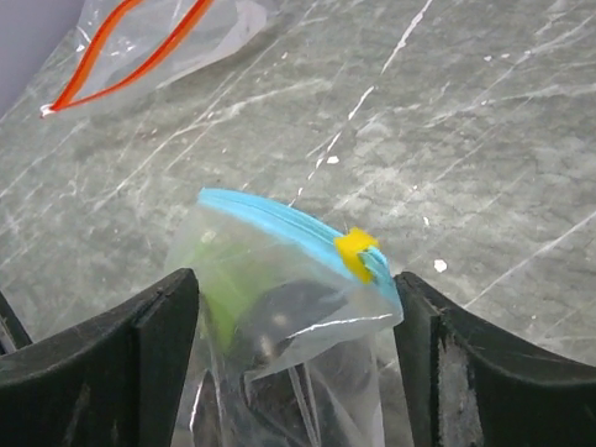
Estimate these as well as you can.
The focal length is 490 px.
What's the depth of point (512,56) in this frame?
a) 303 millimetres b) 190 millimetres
a
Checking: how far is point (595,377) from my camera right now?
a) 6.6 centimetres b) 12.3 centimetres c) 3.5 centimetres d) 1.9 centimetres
a
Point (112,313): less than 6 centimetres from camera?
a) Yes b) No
b
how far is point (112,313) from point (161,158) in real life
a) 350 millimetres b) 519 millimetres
a
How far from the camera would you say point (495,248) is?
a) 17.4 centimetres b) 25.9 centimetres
b
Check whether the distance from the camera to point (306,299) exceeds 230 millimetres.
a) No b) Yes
a
